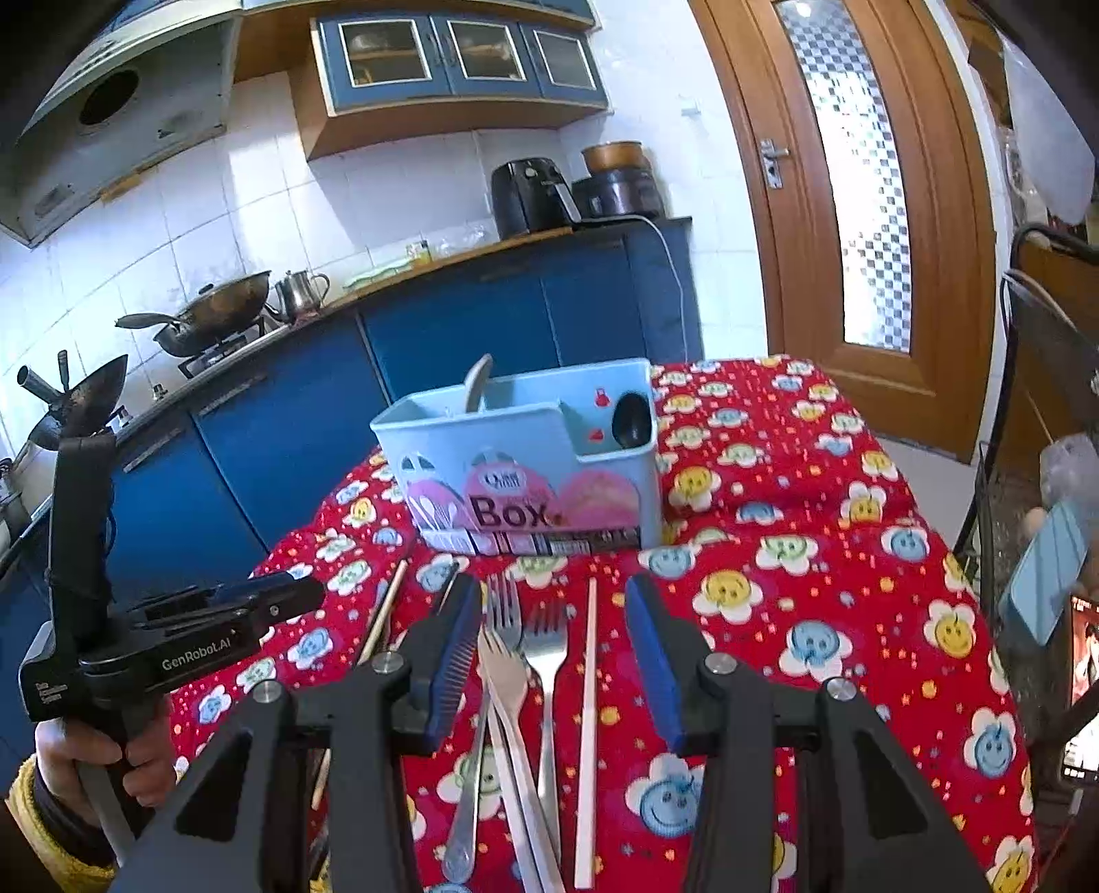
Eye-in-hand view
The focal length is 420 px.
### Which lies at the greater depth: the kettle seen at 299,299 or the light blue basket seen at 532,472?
The kettle is more distant.

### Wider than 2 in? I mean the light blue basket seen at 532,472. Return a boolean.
true

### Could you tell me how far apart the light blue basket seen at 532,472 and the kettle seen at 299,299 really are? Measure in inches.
About 42.3 in.

